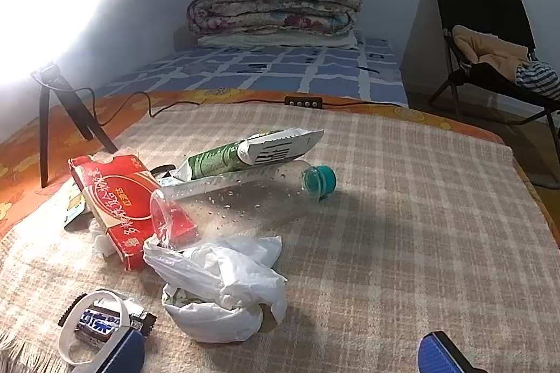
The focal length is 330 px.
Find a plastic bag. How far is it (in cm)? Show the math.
Location: (217, 284)
Endpoints: (163, 290), (285, 288)
Size in the image = sqrt((285 - 163)^2 + (290 - 288)^2) = 122 px
True size: about 8.5 cm
Distance = focal length * true size / size in the image = 330 * 8.5 / 122 = 23.0 cm
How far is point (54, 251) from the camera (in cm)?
30.3
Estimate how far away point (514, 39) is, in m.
1.08
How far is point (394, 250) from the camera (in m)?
0.30
